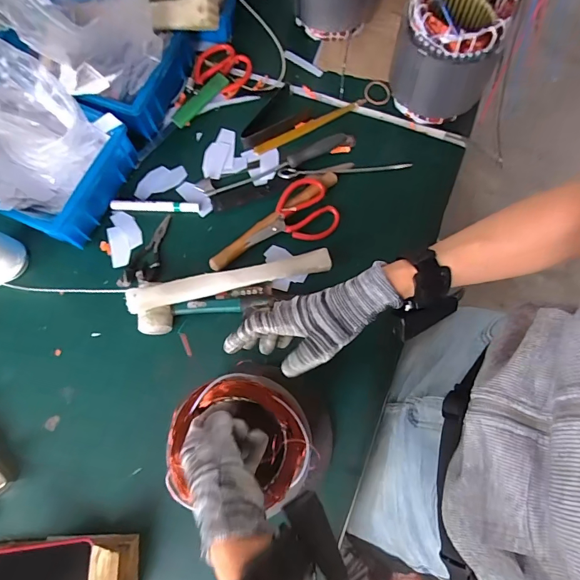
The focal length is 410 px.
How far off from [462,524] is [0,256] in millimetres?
701

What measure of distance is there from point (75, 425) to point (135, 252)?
27.5 centimetres

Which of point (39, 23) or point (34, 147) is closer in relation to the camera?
point (39, 23)

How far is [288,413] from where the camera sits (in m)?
0.41

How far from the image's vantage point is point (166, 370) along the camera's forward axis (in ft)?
1.96

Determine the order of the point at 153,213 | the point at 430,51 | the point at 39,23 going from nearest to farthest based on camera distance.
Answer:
1. the point at 39,23
2. the point at 430,51
3. the point at 153,213

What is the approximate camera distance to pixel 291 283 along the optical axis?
0.64 m

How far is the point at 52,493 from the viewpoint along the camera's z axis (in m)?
0.55

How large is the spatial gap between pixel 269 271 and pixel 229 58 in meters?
0.42

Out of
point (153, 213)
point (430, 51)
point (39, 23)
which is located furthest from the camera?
point (153, 213)

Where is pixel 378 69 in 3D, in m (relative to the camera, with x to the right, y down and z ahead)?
(0.159, -0.387, 0.752)

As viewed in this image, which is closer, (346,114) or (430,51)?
(430,51)

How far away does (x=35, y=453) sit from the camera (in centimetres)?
56.8

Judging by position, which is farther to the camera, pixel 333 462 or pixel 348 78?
pixel 348 78

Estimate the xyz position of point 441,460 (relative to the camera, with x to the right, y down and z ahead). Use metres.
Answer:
(0.158, 0.178, 0.404)

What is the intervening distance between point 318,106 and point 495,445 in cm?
62.4

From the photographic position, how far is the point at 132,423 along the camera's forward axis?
57.8 centimetres

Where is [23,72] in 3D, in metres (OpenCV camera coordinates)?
(-0.375, -0.303, 0.610)

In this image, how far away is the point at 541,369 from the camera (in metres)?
0.31

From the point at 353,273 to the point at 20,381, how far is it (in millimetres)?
531

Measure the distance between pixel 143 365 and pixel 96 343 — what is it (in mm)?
82

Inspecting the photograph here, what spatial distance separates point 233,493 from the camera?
0.967ft

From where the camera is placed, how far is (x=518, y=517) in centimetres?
27.0
